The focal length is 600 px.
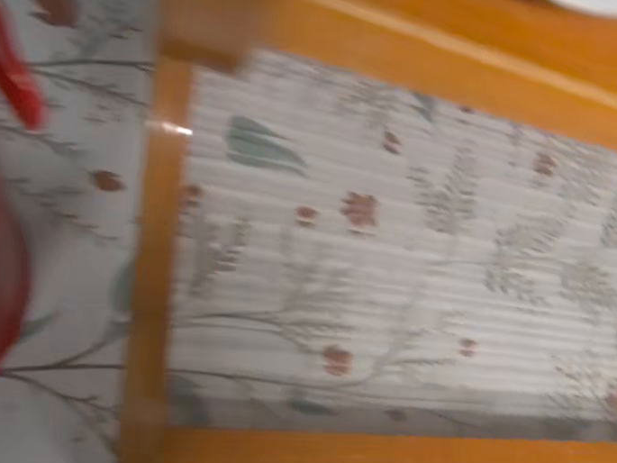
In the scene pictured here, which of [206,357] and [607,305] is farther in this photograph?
[607,305]

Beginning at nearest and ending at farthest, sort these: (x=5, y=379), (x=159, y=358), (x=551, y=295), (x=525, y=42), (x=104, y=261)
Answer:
(x=525, y=42) → (x=159, y=358) → (x=5, y=379) → (x=104, y=261) → (x=551, y=295)

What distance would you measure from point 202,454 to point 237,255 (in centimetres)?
7.5

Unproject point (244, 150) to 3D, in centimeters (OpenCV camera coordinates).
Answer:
(-2.2, -2.7, 25.0)

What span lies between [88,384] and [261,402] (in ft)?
0.176

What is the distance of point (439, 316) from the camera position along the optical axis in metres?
0.245

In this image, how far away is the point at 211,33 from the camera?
0.073m

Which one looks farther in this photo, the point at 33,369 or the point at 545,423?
the point at 545,423

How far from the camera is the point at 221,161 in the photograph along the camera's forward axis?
0.804 feet

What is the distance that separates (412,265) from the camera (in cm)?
25.1

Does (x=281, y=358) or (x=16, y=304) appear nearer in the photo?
(x=16, y=304)

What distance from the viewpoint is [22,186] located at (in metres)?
0.221

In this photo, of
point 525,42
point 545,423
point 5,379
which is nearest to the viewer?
point 525,42

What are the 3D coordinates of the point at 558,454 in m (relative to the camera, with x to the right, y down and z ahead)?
(0.095, 0.080, 0.211)

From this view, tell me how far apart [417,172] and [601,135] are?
18.3 centimetres

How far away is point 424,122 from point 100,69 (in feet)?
0.430

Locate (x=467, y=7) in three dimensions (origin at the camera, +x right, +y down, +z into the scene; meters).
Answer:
(0.021, -0.026, 0.079)

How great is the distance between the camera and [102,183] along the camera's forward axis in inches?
9.02

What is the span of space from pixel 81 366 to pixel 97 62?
0.105m

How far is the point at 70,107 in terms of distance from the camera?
238 mm

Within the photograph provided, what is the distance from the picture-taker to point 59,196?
0.223m

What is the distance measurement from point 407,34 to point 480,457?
166 millimetres

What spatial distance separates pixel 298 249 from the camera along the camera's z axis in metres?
0.239
